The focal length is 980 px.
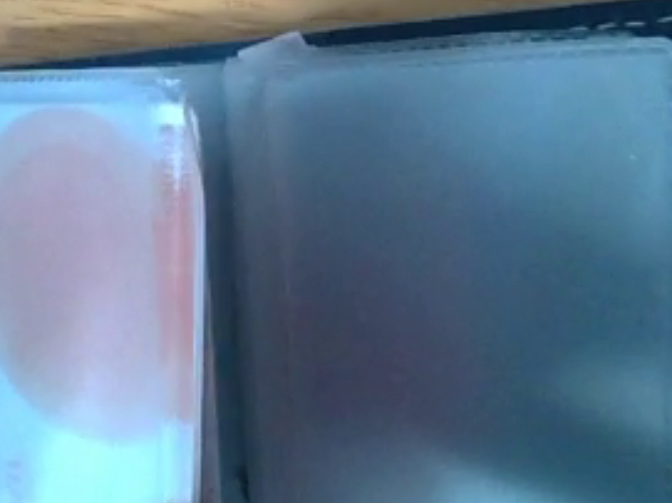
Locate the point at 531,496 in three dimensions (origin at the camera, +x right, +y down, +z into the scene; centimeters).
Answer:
(2.1, 2.7, 11.1)

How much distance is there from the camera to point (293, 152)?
0.397ft

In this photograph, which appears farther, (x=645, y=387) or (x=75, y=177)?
(x=75, y=177)

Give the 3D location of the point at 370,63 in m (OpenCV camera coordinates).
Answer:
(0.004, -0.022, 0.113)

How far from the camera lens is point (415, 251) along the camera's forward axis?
11.3 centimetres

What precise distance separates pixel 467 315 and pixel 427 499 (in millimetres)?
24

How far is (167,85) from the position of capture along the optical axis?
0.128 metres

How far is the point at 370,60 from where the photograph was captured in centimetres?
11.4

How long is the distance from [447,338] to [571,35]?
3.5 centimetres

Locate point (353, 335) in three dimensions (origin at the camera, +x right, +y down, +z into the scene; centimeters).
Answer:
(0.2, 1.0, 12.1)

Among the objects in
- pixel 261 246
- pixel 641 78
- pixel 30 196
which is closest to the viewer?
pixel 641 78

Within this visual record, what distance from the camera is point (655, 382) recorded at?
101 mm

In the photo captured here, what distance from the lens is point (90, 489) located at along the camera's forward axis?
6.06 inches

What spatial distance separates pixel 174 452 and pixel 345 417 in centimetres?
3.0

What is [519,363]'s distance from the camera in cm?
10.9

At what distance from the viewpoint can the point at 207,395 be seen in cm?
12.5

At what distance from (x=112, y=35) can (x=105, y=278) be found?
40 mm

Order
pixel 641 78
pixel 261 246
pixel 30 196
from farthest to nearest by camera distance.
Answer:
1. pixel 30 196
2. pixel 261 246
3. pixel 641 78

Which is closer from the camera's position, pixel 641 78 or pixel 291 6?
pixel 641 78

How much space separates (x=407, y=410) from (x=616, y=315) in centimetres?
2.8

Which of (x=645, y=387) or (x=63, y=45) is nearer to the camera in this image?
(x=645, y=387)

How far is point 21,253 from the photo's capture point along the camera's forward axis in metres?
0.153

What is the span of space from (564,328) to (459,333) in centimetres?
1.2
